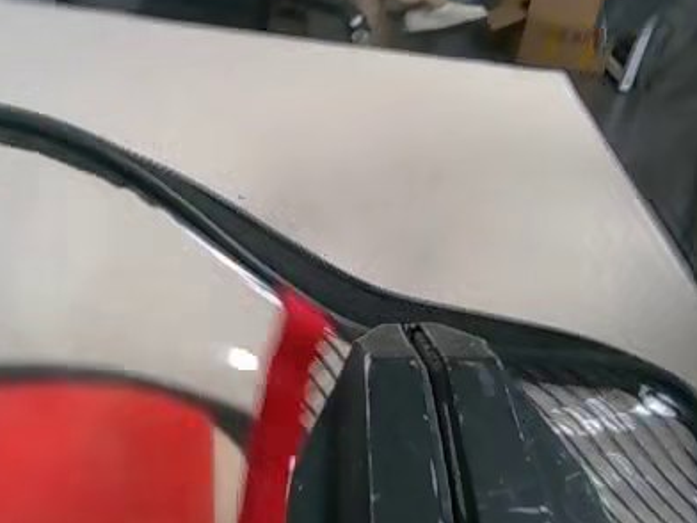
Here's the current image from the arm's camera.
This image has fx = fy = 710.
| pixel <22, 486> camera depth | 0.22 meters |
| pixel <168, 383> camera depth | 0.25 meters |
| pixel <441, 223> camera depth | 0.42 meters |
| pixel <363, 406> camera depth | 0.07 meters |
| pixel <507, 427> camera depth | 0.07 meters |
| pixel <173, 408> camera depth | 0.24 meters |
